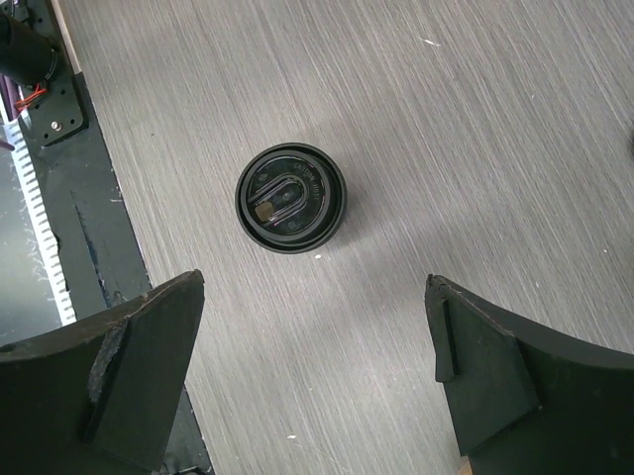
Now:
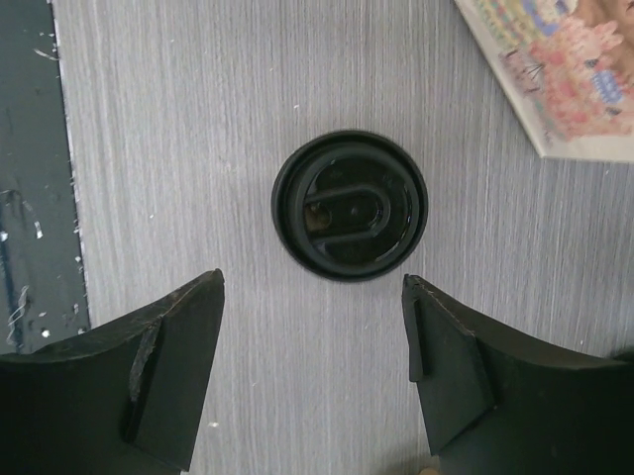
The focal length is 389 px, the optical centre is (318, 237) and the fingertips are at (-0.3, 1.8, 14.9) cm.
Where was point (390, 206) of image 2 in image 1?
[306, 182]
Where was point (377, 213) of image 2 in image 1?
[302, 191]
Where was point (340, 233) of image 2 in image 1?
[280, 213]
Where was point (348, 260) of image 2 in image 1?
[293, 230]
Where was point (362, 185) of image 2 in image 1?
[281, 176]
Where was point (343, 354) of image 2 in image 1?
[374, 339]
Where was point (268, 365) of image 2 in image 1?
[317, 368]
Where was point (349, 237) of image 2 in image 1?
[287, 214]
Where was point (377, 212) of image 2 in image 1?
[302, 190]
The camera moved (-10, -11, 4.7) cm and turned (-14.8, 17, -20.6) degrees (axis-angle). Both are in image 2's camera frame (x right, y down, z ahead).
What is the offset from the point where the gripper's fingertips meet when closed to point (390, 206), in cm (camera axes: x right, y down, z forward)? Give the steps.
Same point in image 1: (306, 182)
Lens distortion: small
With the camera's turn undone = (306, 182) rotated by (14.8, -17, 20.6) degrees = (225, 46)
Disparity in x = 225 - 390 = -165 px
Pixels from centre = 225 - 318 = -93 px
Depth = (focal length * move right - pixels from centre * move ahead) / disparity = (389 * (-10) - (-93) * 4.7) / (-165) = (-3890 - (-437.1)) / (-165) = -3452.9 / (-165) = 20.9 cm
Right of the camera = (x - centre x) * depth / focal length = (390 - 318) * 20.9 / 389 = 3.9 cm
Down from the camera = (y - centre y) * depth / focal length = (206 - 237) * 20.9 / 389 = -1.7 cm
Offset = (right, down, depth) - fingertips = (3.9, -1.7, 20.9) - (-0.3, 1.8, 14.9) = (4.2, -3.5, 6.0) cm
Between the fingers? no
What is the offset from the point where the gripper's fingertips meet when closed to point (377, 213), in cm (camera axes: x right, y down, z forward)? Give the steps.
Same point in image 1: (302, 191)
Lens distortion: small
With the camera's turn undone = (302, 191) rotated by (14.8, -17, 20.6) degrees = (218, 54)
Disparity in x = 218 - 377 = -159 px
Pixels from centre = 218 - 318 = -100 px
Depth = (focal length * move right - pixels from centre * move ahead) / disparity = (389 * (-10) - (-100) * 4.7) / (-159) = (-3890 - (-470)) / (-159) = -3420 / (-159) = 21.5 cm
Right of the camera = (x - centre x) * depth / focal length = (377 - 318) * 21.5 / 389 = 3.3 cm
Down from the camera = (y - centre y) * depth / focal length = (213 - 237) * 21.5 / 389 = -1.3 cm
Offset = (right, down, depth) - fingertips = (3.3, -1.3, 21.5) - (-0.3, 1.8, 14.9) = (3.6, -3.1, 6.6) cm
Between the fingers? no
